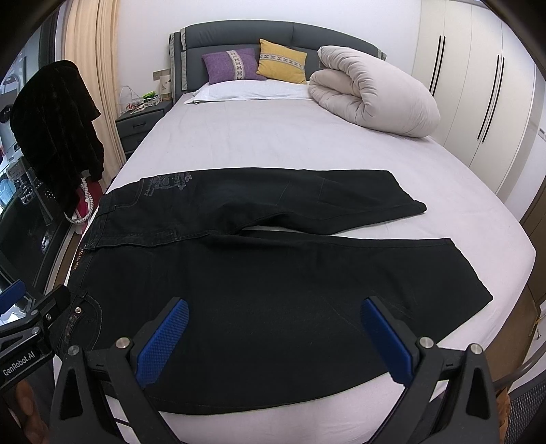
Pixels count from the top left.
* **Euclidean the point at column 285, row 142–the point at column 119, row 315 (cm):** 60.0
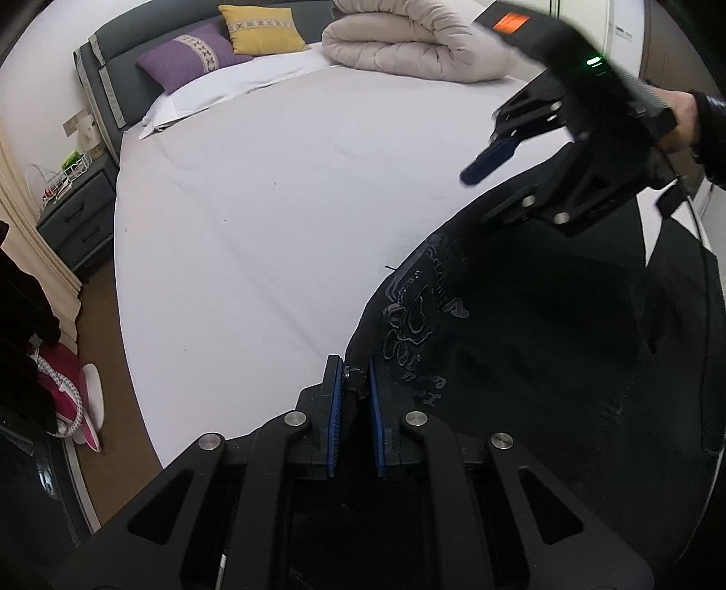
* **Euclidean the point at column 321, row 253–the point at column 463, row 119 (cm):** 49.6
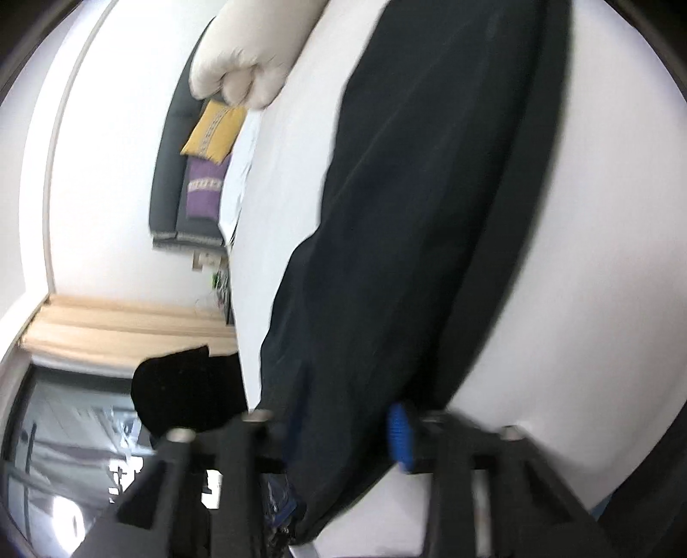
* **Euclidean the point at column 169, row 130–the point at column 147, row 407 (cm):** 160.5
